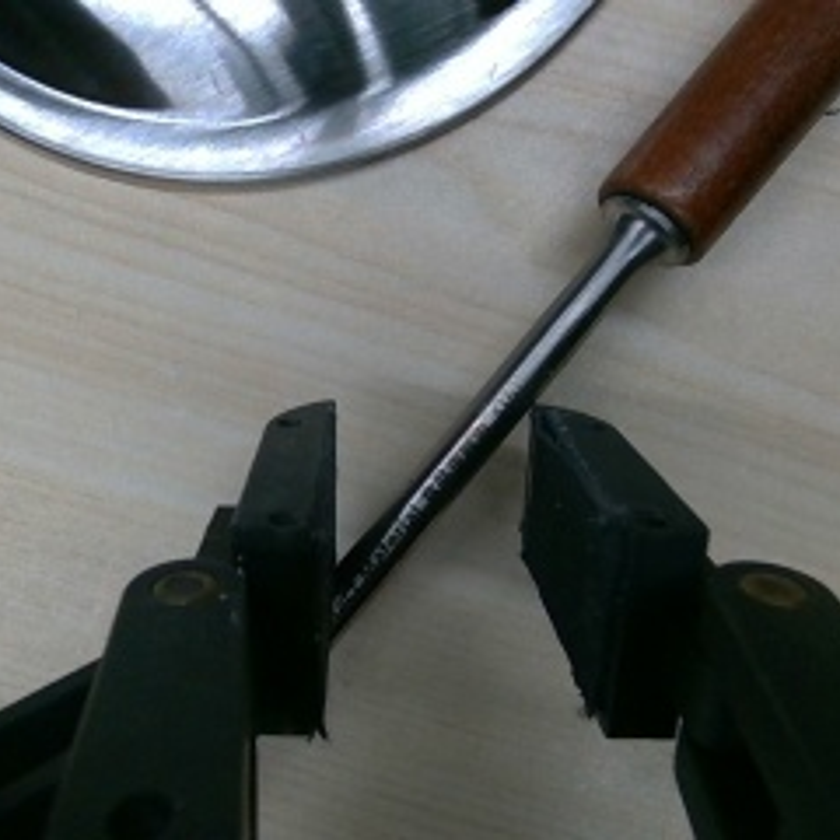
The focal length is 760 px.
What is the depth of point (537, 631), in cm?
12.0
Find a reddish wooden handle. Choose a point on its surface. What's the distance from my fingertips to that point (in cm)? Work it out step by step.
Where the fingertips would meet: pixel (426, 463), depth ≈ 11.2 cm
Reddish wooden handle: pixel (778, 71), depth ≈ 10.4 cm
Ahead = object depth − fingertip depth = 10.4 − 11.2 = -0.8 cm
Right of the fingertips ≈ 4.8 cm
Down from the fingertips ≈ -5.4 cm
Total distance = √(ahead² + right² + down²) = √((-0.8)² + 4.8² + (-5.4)²) = 7.3 cm
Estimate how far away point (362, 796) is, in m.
0.121
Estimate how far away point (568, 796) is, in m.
0.120
